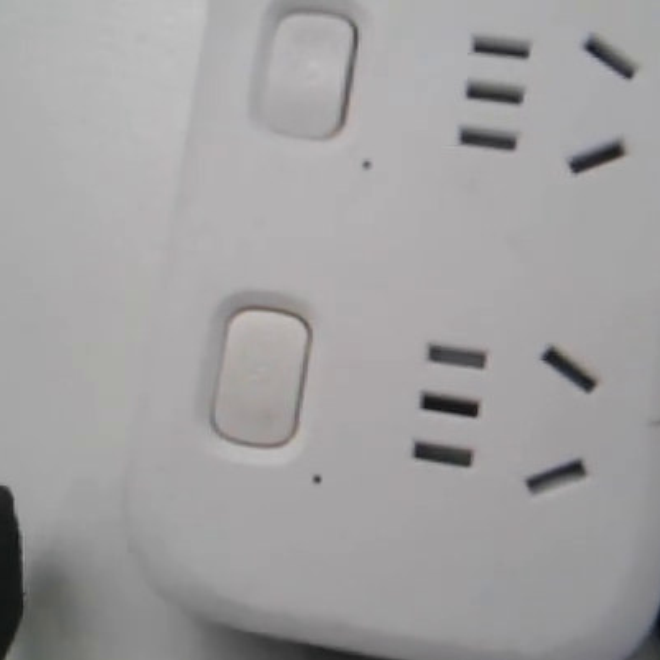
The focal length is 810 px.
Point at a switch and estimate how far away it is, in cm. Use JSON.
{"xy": [311, 48], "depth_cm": 10.7}
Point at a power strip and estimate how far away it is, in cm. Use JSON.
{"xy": [413, 432], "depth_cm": 9.8}
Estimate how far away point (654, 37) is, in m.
0.105
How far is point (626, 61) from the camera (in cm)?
10.5
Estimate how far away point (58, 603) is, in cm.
13.0
